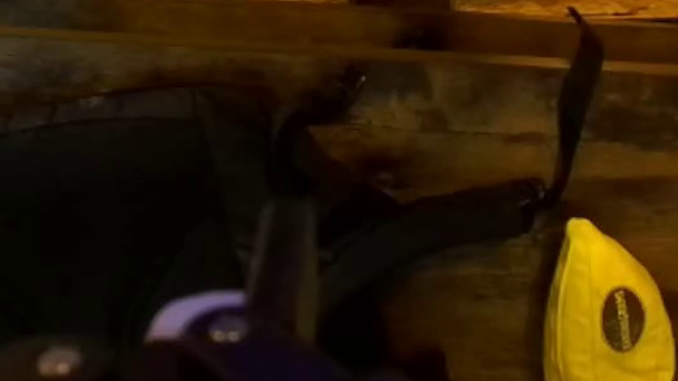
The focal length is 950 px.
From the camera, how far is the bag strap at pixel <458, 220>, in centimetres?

Roughly 63.0 cm

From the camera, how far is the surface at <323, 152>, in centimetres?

Roughly 63.5 cm

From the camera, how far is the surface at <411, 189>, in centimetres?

Roughly 68.0 cm

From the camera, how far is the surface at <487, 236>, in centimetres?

Roughly 63.7 cm

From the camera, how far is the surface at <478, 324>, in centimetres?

Roughly 71.4 cm

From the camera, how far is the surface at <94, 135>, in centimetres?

Roughly 62.4 cm

